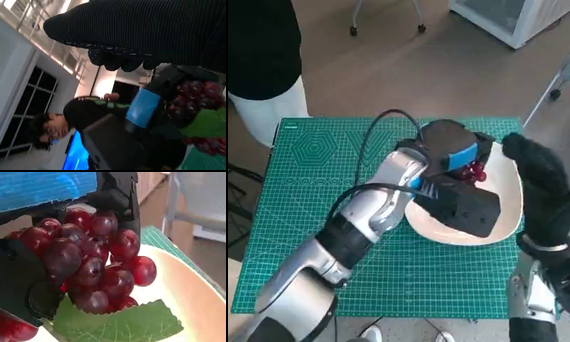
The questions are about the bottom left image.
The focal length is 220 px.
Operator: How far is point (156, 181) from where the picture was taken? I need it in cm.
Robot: Looks like 266.5 centimeters.
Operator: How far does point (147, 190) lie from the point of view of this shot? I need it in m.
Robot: It's roughly 2.442 meters from the lens.
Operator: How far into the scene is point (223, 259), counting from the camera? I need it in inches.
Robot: The depth is 66.6 inches.
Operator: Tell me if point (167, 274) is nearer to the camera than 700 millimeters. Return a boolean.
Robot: True
